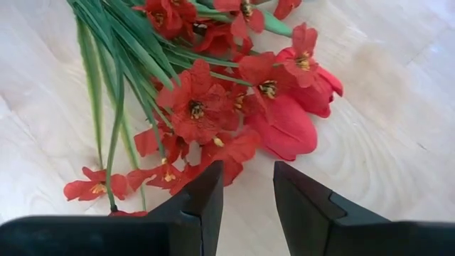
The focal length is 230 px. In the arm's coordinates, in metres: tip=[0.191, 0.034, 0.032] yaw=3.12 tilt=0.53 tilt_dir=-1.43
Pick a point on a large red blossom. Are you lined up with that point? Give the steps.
Large red blossom: at (86, 190)
Spot straight below the gripper: (250, 168)
Gap right in the picture ~ -0.105 m
Gap up in the picture ~ -0.014 m
Picture right, in the arm's axes = (cos(yaw), sin(yaw)) = (cos(3.12), sin(3.12)) = (-1.000, 0.022)
Picture up, in the arm's axes = (-sin(yaw), cos(yaw)) = (-0.022, -1.000)
Move = gap right * picture right + gap up * picture up = -0.105 * (-1.000, 0.022) + (-0.014) * (-0.022, -1.000) = (0.105, 0.012) m
New position = tip + move = (0.191, 0.034) + (0.105, 0.012) = (0.296, 0.046) m
Length of the move = sqrt(0.105**2 + 0.012**2) = 0.106 m
Lined up (within 0.02 m)? 0.106 >= 0.02, so no
